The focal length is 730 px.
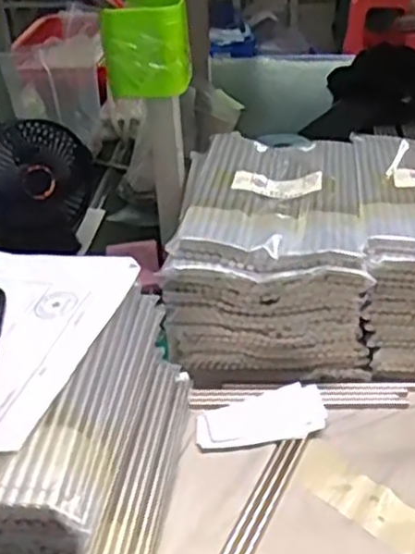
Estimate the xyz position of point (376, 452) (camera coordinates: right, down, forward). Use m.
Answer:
(0.157, 0.162, 0.676)

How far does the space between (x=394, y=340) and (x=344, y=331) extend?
53 mm

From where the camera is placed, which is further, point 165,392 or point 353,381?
point 353,381

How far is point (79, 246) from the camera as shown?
967 millimetres

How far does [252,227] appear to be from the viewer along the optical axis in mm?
678

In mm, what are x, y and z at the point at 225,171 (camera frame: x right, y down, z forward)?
(20, -117, 801)

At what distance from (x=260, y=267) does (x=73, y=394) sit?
223 millimetres

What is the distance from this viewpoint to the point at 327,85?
4.273ft

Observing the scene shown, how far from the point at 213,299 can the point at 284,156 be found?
0.216 metres

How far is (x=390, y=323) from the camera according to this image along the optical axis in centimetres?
70.4

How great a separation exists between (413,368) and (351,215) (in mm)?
173

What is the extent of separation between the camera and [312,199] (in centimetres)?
71.4

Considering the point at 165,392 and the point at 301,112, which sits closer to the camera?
the point at 165,392

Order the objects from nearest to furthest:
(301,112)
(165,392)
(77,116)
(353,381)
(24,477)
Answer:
(24,477) < (165,392) < (353,381) < (77,116) < (301,112)

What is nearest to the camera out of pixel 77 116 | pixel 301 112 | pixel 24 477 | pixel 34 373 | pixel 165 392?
pixel 24 477

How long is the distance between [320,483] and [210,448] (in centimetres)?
10.7

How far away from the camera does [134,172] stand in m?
0.986

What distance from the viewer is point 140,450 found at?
591 mm

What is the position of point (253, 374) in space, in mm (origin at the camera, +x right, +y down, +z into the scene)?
(48, 99, 751)

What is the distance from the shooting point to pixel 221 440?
2.271 ft

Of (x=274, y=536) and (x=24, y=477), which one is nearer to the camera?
(x=24, y=477)

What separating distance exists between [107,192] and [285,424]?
55.0cm

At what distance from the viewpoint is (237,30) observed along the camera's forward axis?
2805mm
